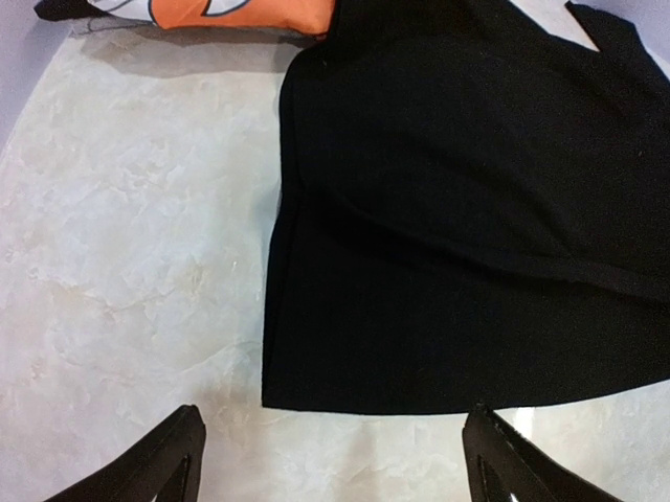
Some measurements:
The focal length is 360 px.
**Let me know how far beyond the spot at x=160, y=224 the spot at x=332, y=100 sits along the viewing direction.**
It's 0.036 metres farther away.

**Tell me how far into the scene the spot at x=601, y=465 sits, measured from the camera.**
Close to 0.177 metres.

**Judge whether the spot at x=153, y=192 lies more than 0.5 metres away from the camera.**
No

**In terms of distance to the camera, which is greater: the spot at x=556, y=184 or the spot at x=21, y=207?**
The more distant is the spot at x=556, y=184.

**Judging from the image, how far is the spot at x=601, y=465 from the spot at x=332, y=100?**
I'd say 0.332 metres.

**What is the Euclidean distance between the spot at x=264, y=184 and the spot at x=153, y=192?**
My estimate is 0.068 metres.

